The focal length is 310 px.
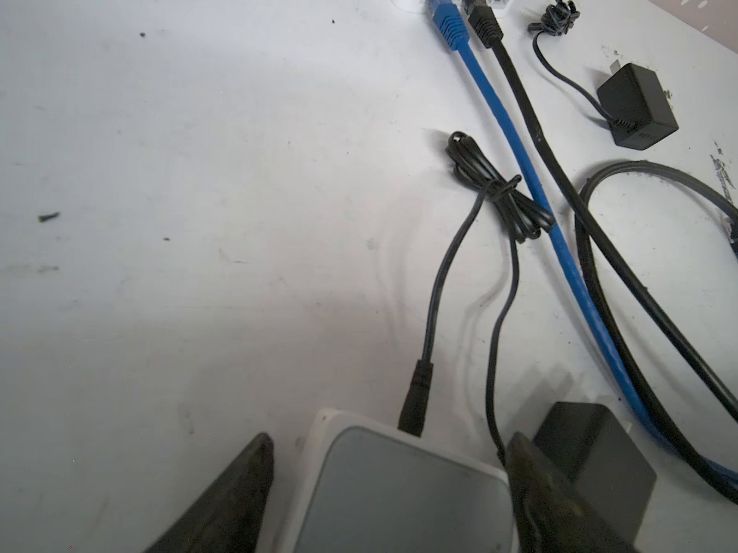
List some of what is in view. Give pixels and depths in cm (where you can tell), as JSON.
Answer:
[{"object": "black barrel plug", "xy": [415, 407]}, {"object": "black cable", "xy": [538, 143]}, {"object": "black adapter", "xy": [591, 445], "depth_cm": 11.3}, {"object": "white switch", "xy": [404, 493], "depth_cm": 8.3}]

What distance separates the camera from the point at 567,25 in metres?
0.218

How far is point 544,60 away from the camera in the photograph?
0.206m

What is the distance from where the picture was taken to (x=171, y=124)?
11.8 cm

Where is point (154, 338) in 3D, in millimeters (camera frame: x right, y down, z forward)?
(-65, 18, 99)

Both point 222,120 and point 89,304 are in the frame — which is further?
point 222,120

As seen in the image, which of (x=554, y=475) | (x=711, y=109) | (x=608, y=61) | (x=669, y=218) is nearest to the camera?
(x=554, y=475)

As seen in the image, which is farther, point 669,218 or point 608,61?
point 608,61

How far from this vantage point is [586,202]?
0.179 metres

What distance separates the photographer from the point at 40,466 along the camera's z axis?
85 millimetres

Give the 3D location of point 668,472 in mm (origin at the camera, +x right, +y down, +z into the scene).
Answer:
(151, 92, 149)

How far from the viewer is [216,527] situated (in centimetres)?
6.8

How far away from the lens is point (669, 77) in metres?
0.286

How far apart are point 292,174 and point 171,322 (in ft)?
0.215

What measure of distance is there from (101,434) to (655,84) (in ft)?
1.149

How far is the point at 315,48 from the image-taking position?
14.8 cm

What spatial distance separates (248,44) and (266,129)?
0.041m

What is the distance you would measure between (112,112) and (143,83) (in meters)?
0.016
